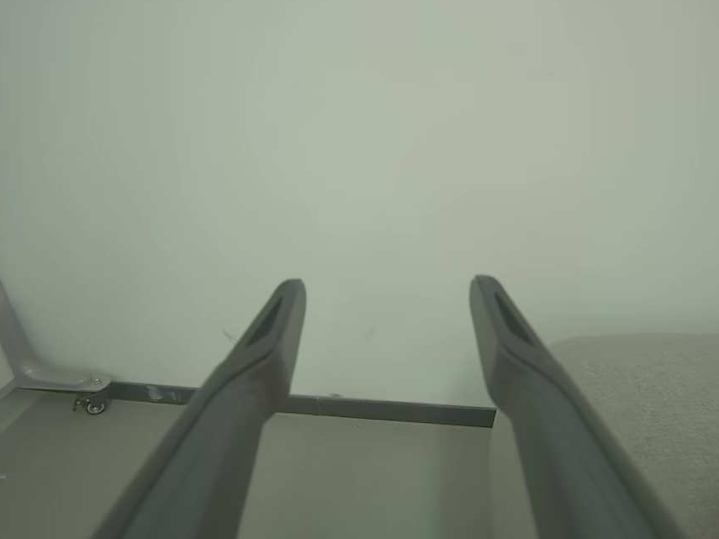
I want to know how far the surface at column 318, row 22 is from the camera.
59.9 centimetres

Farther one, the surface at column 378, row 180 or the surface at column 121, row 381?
The surface at column 121, row 381

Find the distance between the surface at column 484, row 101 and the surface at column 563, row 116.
11.0 centimetres

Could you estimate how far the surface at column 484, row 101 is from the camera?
60.1 centimetres

